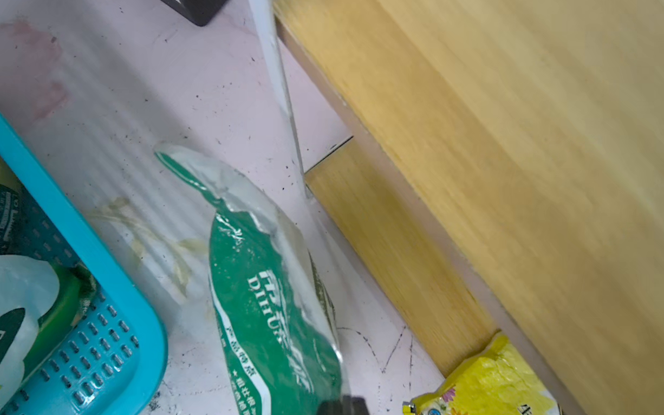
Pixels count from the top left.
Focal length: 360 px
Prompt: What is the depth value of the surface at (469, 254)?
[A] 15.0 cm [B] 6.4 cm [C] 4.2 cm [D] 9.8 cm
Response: [D] 9.8 cm

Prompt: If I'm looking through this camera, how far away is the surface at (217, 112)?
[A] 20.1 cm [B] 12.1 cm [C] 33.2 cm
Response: [C] 33.2 cm

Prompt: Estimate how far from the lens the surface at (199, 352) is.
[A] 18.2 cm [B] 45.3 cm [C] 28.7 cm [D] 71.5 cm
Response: [C] 28.7 cm

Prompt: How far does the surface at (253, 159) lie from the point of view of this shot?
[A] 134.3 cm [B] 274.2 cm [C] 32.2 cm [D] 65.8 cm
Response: [C] 32.2 cm

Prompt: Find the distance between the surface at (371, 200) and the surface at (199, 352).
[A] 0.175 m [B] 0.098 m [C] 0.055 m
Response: [A] 0.175 m

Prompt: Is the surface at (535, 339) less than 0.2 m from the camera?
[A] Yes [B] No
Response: [A] Yes

